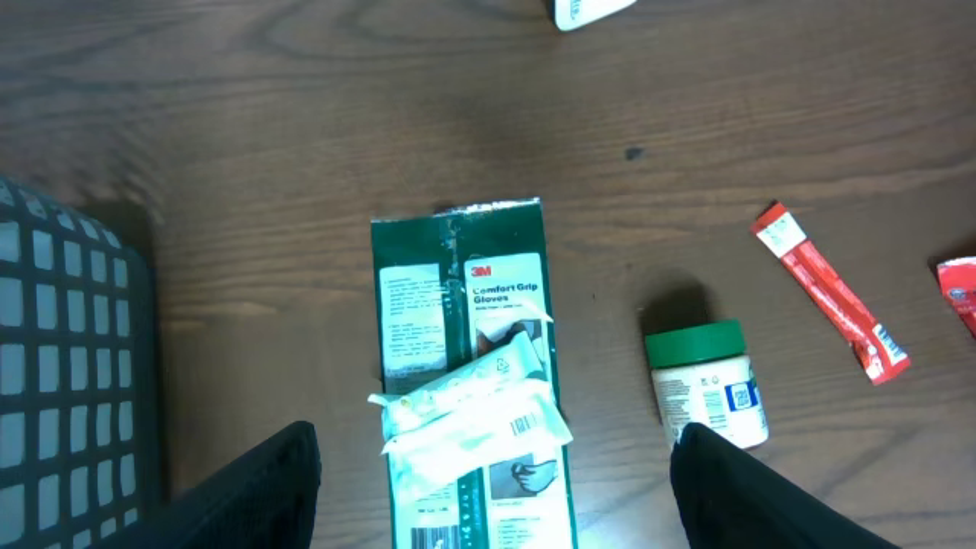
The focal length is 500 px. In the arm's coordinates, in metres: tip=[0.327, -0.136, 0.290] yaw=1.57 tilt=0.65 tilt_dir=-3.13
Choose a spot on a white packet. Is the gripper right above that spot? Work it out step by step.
White packet: at (475, 410)
Where the gripper would land: (493, 394)
Error right in the image ≈ -0.013 m
Error up in the image ≈ -0.011 m
Image right, in the arm's axes = (cos(yaw), sin(yaw)) = (cos(1.57), sin(1.57)) = (0.001, 1.000)
Image up, in the arm's axes = (-sin(yaw), cos(yaw)) = (-1.000, 0.001)
Move = error right × image right + error up × image up = -0.013 × (0.001, 1.000) + (-0.011) × (-1.000, 0.001) = (0.011, -0.013) m
New position = tip + move = (0.327, -0.136) + (0.011, -0.013) = (0.338, -0.149) m
Distance to move = √(0.011² + (-0.013)²) = 0.017 m
Lined up (within 0.02 m)? 0.017 < 0.02, so yes
